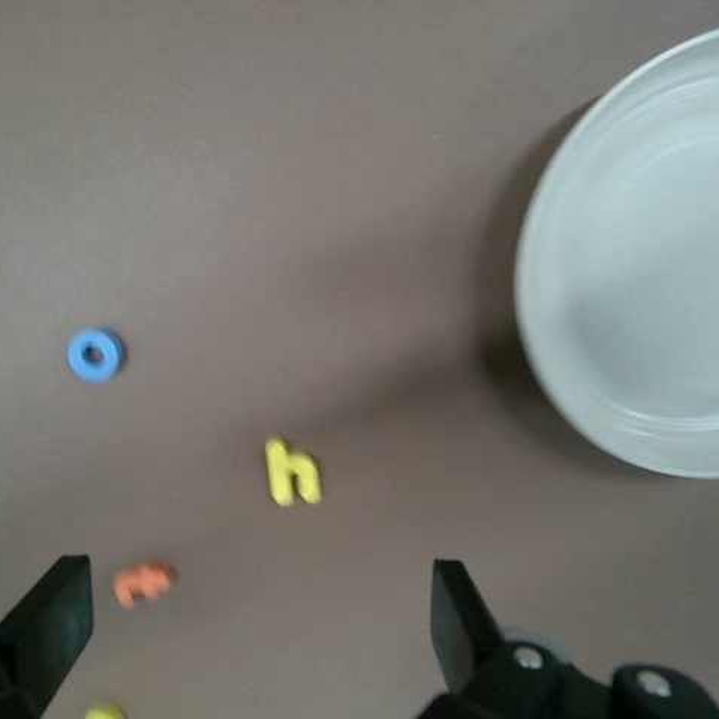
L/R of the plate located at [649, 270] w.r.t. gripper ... right
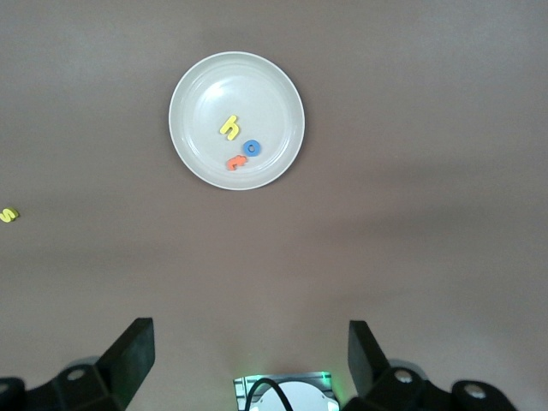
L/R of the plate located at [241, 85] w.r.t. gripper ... left
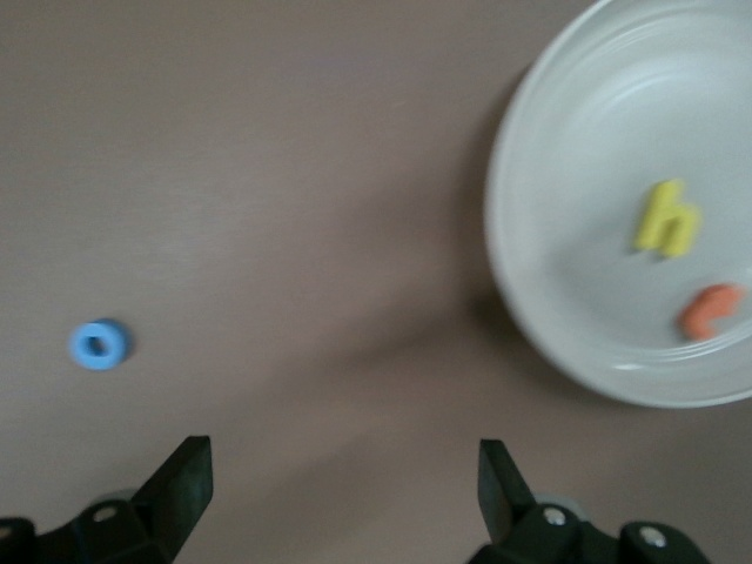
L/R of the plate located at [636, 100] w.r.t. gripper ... right
